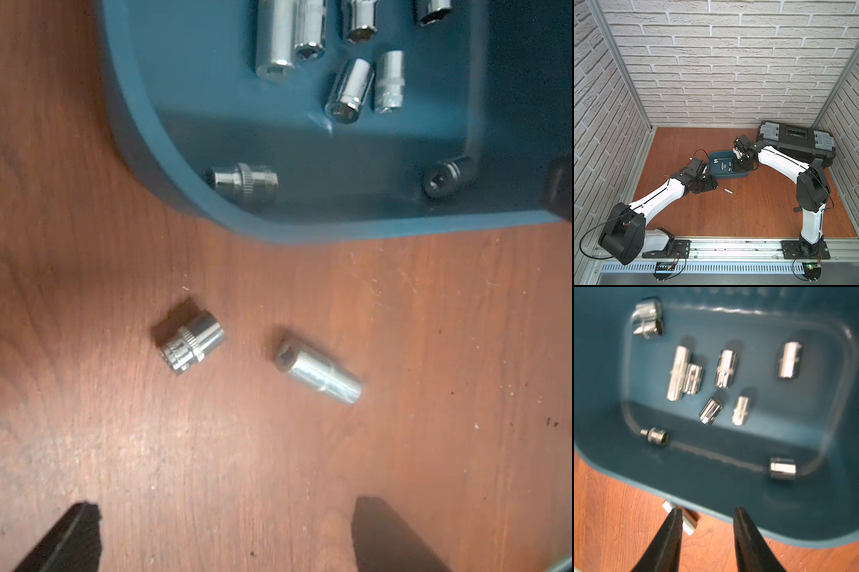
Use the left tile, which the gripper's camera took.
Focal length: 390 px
Are the gripper and the short knurled socket seen at 188,339 aligned to within 0.3 in? Answer: no
Sideways distance, fingertips to the long socket seen at 319,370? Reply in plain English. Answer: Just about 1.7 in to the right.
